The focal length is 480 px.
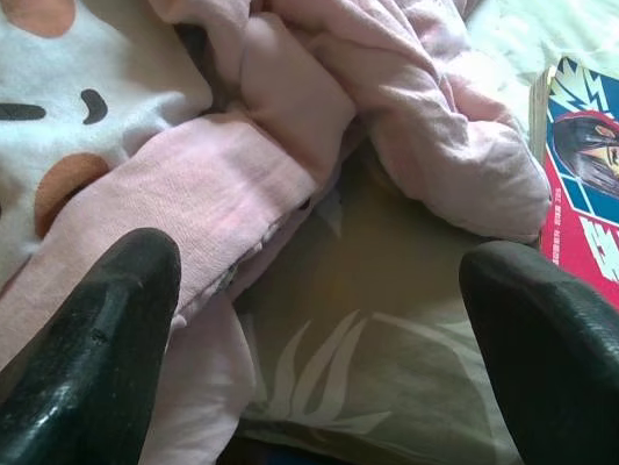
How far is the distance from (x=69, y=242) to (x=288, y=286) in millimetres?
105

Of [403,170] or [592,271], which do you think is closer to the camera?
[403,170]

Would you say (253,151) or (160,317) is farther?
(253,151)

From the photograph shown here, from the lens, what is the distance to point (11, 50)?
15.0cm

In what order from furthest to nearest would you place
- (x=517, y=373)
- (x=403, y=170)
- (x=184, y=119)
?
(x=403, y=170), (x=184, y=119), (x=517, y=373)

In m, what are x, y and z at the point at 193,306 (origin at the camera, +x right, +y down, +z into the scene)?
(-0.034, 0.022, 0.135)

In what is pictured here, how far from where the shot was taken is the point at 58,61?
15.5cm

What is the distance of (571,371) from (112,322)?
0.065 meters

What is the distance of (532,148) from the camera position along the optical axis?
0.839ft

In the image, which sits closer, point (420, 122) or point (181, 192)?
point (181, 192)

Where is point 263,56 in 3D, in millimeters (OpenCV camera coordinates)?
(-17, -63, 169)

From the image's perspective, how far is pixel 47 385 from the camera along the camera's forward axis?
5.5 cm

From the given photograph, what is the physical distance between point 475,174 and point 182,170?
0.375 feet

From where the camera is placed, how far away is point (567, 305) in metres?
0.070

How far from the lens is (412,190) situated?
0.643 feet

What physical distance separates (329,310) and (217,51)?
11.9 centimetres

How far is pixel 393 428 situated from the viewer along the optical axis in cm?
22.4

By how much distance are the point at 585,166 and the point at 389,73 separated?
5.58 inches

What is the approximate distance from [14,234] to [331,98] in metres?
0.118

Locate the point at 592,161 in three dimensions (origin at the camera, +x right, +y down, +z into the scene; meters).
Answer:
(0.151, -0.038, 0.254)

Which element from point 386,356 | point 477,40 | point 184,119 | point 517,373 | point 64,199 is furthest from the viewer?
point 477,40

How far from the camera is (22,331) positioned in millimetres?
126

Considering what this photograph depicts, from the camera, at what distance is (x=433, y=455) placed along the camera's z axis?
0.769 feet
